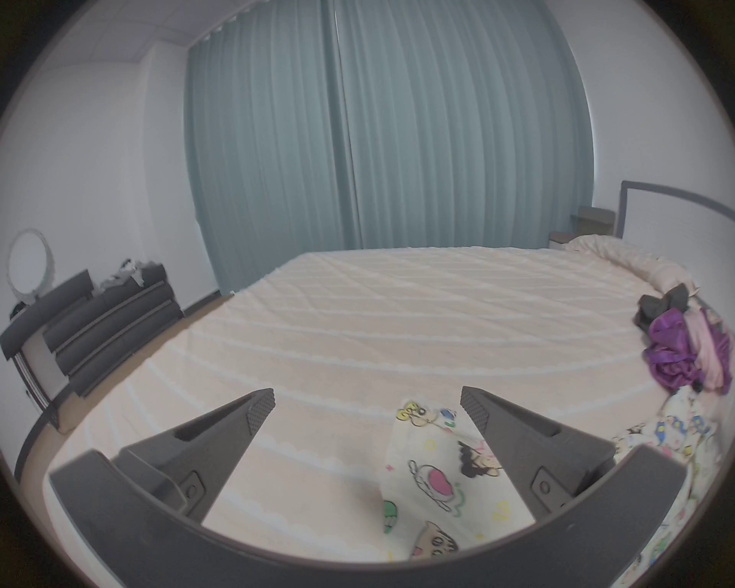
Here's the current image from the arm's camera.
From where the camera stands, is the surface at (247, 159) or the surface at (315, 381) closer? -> The surface at (315, 381).
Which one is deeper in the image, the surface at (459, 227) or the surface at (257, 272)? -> The surface at (257, 272).
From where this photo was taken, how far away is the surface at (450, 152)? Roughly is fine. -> 965 mm.
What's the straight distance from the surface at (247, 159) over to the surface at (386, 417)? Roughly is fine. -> 1775 mm.
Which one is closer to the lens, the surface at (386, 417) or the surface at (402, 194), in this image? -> The surface at (386, 417).
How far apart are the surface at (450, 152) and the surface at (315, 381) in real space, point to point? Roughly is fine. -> 1316 mm.
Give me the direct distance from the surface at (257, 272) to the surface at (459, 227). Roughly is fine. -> 1625 mm.
